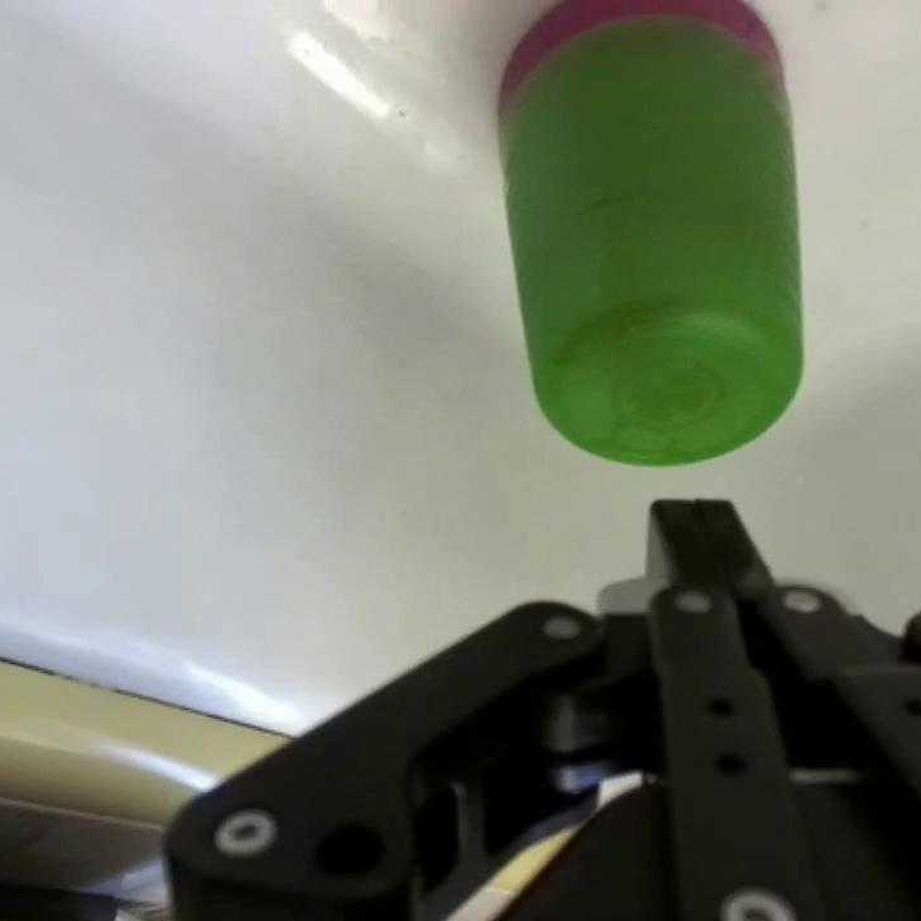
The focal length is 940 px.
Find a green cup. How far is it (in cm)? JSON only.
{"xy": [642, 106], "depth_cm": 20.0}
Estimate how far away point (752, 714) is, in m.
0.096
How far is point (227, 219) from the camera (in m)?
0.235
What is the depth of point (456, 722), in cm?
10.1
